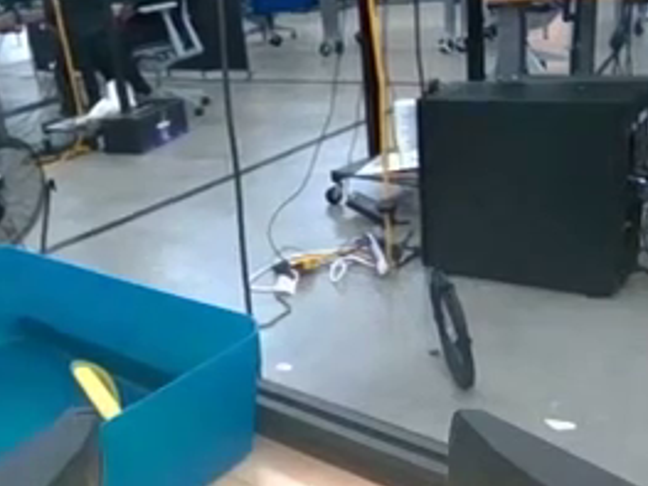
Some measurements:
depth of the surface at <102, 193> (centimeters): 402
the surface at <634, 329> depth (from camera) (centimeters): 230
range the surface at <624, 213> to the surface at <348, 477> (centimeters): 211
distance from camera to the surface at <348, 477> (centimeters): 38
distant one of the surface at <548, 420>, the surface at <624, 213>: surface at <624, 213>
point-to-point distance the surface at <553, 8>–the surface at <548, 420> (centimeters): 127
measured distance the surface at <102, 193> to the surface at <634, 329> (centimeters): 266
